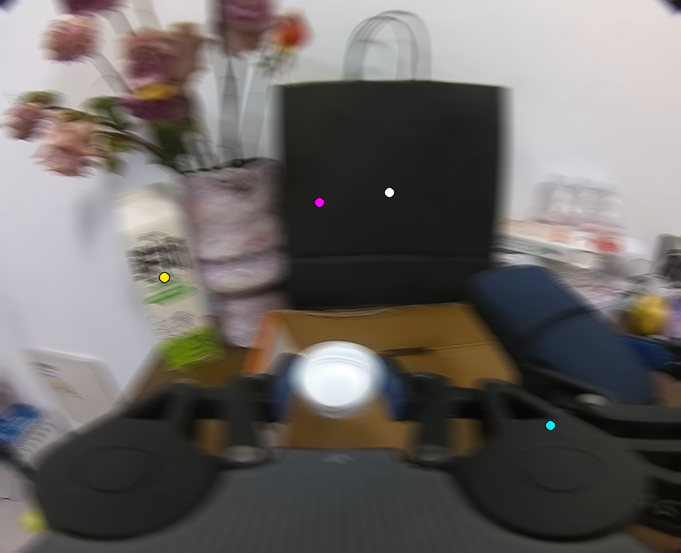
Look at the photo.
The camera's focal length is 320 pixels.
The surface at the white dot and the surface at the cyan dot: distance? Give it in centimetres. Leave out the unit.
30
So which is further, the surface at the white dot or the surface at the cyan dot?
surface at the white dot
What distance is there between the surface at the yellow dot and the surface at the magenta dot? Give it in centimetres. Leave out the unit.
20
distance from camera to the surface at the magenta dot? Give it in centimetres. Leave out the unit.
34
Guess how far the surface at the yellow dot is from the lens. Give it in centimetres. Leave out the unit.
33
